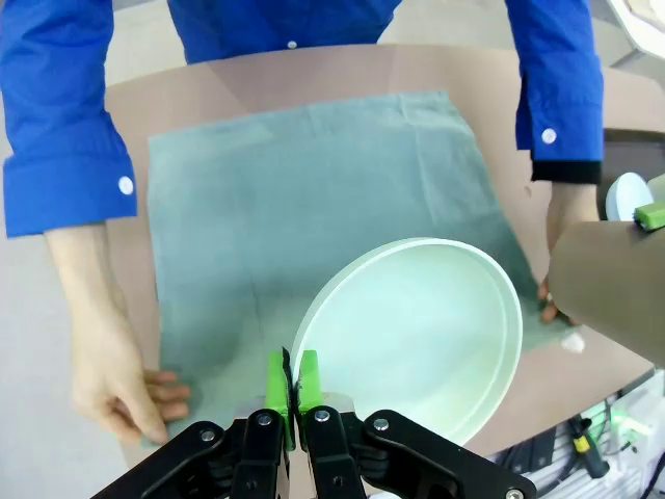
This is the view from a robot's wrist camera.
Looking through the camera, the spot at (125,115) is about 16.9 in away.
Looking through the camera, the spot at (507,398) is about 17.8 in away.
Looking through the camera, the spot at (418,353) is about 7.0 in away.
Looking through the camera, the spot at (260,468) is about 3.3 in away.
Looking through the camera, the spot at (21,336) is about 29.9 in away.
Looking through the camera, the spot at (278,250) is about 17.0 in away.
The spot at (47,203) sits 8.4 in from the camera.
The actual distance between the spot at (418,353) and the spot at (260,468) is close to 4.5 in.
